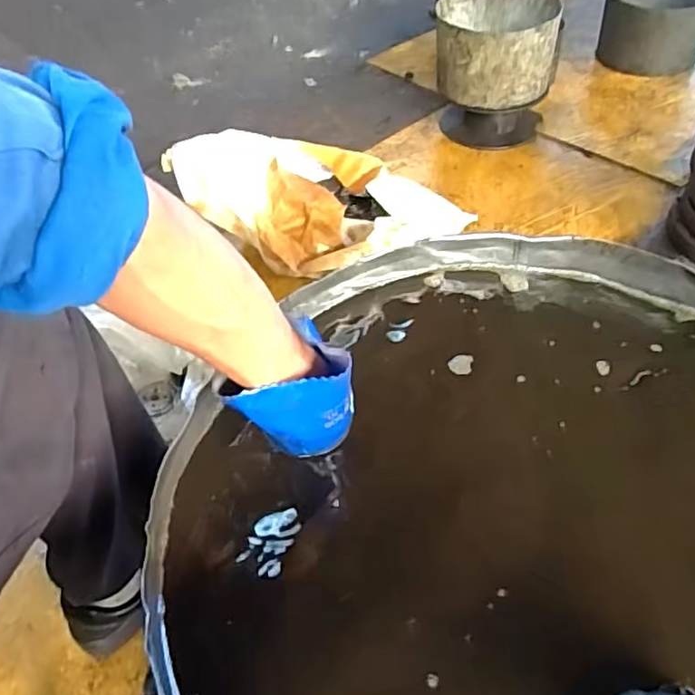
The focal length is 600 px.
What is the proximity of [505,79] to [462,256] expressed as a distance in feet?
2.93

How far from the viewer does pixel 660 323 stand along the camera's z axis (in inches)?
23.64

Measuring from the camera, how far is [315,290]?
0.63m

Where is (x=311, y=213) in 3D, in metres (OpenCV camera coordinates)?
(-0.068, -0.252, 1.120)

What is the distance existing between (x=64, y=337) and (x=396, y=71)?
5.235ft

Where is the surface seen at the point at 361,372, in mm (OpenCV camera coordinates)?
(13, 24, 591)

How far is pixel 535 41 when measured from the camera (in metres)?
1.29

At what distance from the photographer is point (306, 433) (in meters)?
0.49

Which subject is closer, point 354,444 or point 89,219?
point 89,219

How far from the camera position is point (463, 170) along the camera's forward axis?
1449 millimetres

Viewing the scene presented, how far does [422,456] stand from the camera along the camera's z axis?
0.52 m

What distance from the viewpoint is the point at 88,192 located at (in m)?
0.29

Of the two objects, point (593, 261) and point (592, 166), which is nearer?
point (593, 261)

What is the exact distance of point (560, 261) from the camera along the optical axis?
2.108ft

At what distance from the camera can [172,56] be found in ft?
6.48

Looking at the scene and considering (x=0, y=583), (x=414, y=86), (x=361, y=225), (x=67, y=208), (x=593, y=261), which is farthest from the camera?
(x=414, y=86)

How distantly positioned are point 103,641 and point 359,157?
3.497 ft

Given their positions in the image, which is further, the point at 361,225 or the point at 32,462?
the point at 361,225

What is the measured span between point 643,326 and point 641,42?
1297 millimetres

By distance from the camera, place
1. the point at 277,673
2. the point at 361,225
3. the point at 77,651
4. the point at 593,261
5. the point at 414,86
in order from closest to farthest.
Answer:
the point at 277,673
the point at 593,261
the point at 77,651
the point at 361,225
the point at 414,86

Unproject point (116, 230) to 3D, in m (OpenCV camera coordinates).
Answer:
(-0.116, -0.059, 0.300)

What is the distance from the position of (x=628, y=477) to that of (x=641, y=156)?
3.751 feet

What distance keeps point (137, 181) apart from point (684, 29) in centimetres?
164.0
